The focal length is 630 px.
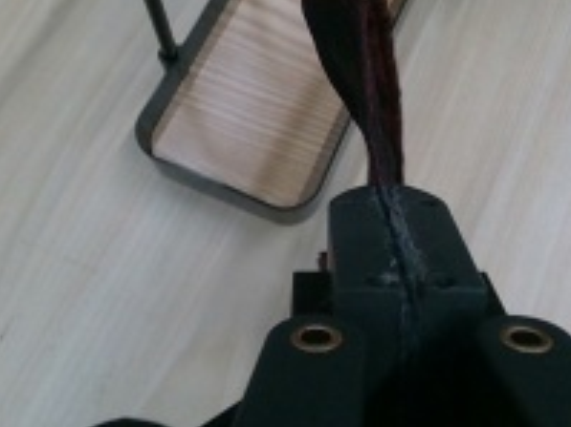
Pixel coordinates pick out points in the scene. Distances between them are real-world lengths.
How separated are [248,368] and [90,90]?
0.580 ft

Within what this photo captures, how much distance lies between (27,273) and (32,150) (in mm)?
68

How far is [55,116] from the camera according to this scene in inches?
13.80

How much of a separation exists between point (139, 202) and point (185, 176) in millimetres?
32

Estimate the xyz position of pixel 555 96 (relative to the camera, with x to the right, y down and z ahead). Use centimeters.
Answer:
(15.4, -6.7, 34.3)

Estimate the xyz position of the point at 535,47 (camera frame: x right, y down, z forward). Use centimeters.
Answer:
(14.6, -9.7, 35.2)

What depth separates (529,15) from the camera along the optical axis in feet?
1.18

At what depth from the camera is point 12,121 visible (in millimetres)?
351

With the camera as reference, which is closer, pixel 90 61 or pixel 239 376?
pixel 239 376

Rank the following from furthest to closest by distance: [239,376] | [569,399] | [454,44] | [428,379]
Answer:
[454,44] → [239,376] → [428,379] → [569,399]

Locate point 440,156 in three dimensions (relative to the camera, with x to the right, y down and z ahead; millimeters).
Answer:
(85, -31, 335)

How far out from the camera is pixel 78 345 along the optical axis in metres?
0.32

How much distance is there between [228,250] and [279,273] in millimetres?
29

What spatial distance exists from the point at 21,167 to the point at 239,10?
14.7 centimetres

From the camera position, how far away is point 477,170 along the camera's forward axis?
1.089ft

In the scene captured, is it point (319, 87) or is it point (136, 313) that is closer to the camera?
point (136, 313)

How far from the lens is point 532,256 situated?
1.042ft

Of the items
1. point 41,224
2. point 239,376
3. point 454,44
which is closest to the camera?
point 239,376

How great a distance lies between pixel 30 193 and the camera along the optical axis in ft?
1.11

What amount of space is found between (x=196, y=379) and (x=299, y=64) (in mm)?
175

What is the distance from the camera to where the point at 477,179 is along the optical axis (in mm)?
331

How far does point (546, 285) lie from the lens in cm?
31.3
